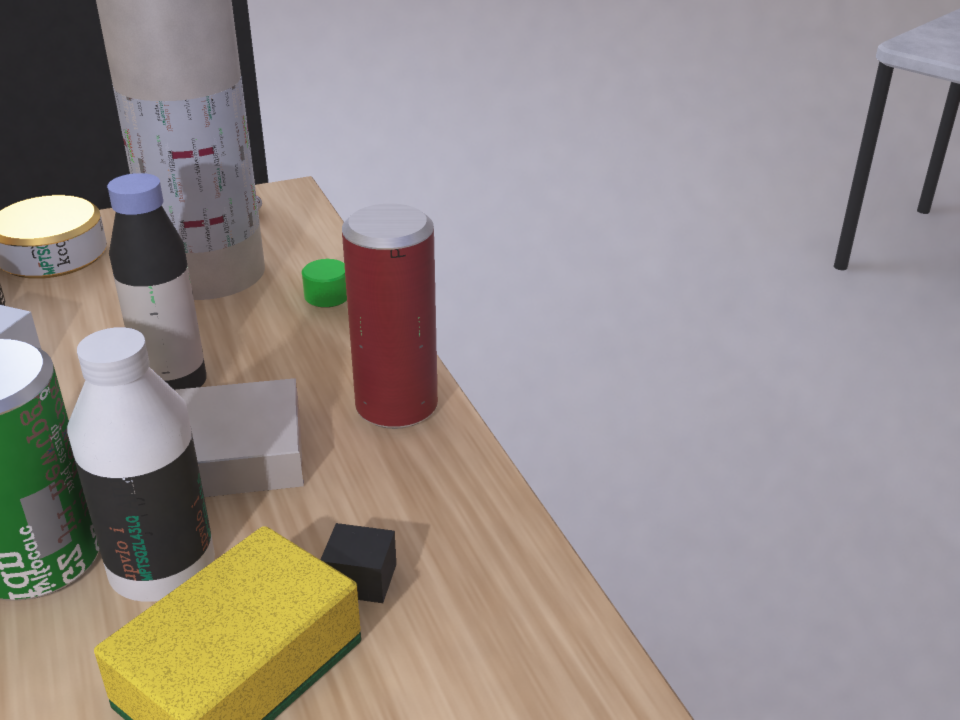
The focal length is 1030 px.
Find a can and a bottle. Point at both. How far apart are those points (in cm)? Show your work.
Can: at (392, 313), depth ~ 59.8 cm
Bottle: at (138, 469), depth ~ 48.2 cm
Gap in the image plane ~ 13.4 cm
Depth gap = 59.8 - 48.2 = 11.6 cm
Total distance = sqrt(gap in the image plane**2 + depth gap**2) = sqrt(13.4**2 + 11.6**2) = 17.7 cm
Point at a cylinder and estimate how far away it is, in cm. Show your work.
Position in the image: (324, 283)
Edge pixels: (322, 259), (326, 307)
Span in pixels = sqrt((326 - 322)**2 + (307 - 259)**2) = 48 px
Real span ~ 3.8 cm
Distance from the camera = focal length * real span / span in pixels = 1030 * 3.8 / 48 = 81.5 cm
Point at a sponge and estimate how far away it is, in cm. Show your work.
Position in the image: (234, 637)
Edge pixels: (187, 581), (281, 711)
Span in pixels = sqrt((281 - 187)**2 + (711 - 581)**2) = 160 px
Real span ~ 7.5 cm
Distance from the camera = focal length * real span / span in pixels = 1030 * 7.5 / 160 = 48.3 cm
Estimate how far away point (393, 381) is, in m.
0.624
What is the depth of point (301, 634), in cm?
46.3
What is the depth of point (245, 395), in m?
0.633
